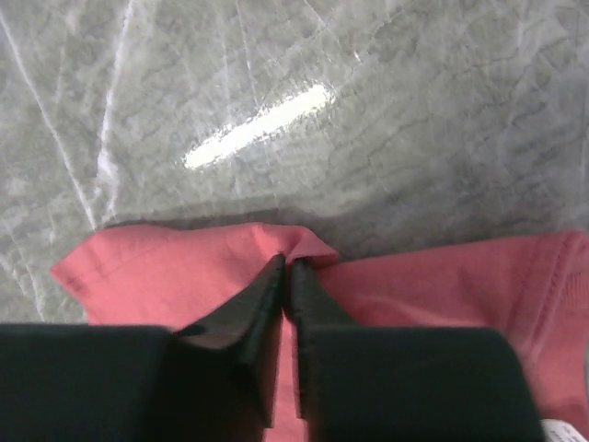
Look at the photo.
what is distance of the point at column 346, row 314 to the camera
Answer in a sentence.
Its depth is about 3.5 in.

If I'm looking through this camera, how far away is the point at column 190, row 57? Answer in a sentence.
It's about 5.8 in away.

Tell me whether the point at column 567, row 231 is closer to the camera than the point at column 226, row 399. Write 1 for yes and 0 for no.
0

